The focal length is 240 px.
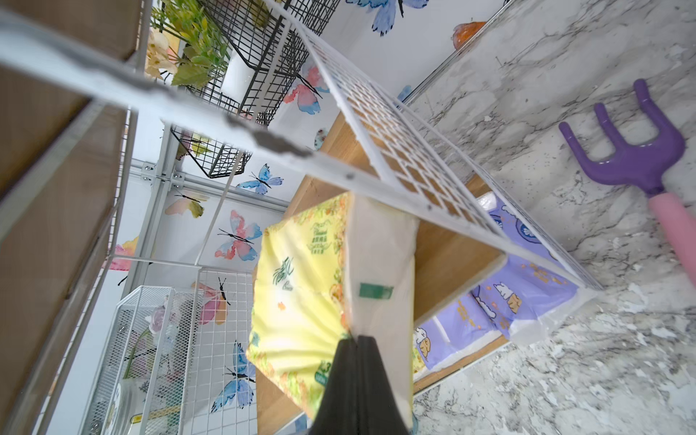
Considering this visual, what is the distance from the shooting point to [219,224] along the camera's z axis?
0.711m

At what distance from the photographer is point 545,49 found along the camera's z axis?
1.127 ft

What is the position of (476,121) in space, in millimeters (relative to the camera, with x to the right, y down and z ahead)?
(210, -145, 402)

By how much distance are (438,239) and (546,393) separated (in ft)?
0.935

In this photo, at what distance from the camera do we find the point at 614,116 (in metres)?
0.273

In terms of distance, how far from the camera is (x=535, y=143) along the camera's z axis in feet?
1.078

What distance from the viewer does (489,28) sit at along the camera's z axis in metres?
0.420

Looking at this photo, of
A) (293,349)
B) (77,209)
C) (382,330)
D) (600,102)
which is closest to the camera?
(382,330)

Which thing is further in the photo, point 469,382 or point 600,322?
point 469,382

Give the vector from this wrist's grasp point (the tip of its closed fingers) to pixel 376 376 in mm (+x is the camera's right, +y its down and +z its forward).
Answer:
(7, -6, -23)

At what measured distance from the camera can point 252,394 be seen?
0.602m

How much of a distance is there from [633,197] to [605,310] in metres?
0.113

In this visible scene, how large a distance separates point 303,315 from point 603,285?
318 millimetres

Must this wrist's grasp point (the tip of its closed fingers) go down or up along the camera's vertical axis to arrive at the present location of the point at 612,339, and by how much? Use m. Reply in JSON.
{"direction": "down", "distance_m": 0.064}

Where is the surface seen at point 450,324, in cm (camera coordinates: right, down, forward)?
(12.2, 12.3, 29.5)

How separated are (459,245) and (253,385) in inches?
27.24

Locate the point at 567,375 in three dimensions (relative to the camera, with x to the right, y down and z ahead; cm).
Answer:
(23.5, 16.0, 26.1)

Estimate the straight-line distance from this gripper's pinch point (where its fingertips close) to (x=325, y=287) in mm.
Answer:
30

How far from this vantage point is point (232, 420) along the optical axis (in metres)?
0.559

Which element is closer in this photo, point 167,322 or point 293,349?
point 293,349

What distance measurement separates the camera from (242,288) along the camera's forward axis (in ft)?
2.249

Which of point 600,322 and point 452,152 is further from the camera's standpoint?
point 452,152

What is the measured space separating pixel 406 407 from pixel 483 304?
22.5cm

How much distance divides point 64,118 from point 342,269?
12.8 cm

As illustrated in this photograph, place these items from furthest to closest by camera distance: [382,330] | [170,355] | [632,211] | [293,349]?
[170,355] > [632,211] > [293,349] > [382,330]

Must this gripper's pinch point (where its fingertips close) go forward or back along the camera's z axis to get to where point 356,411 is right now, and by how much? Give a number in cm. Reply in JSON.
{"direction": "back", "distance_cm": 3.3}

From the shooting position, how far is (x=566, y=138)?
0.294 meters
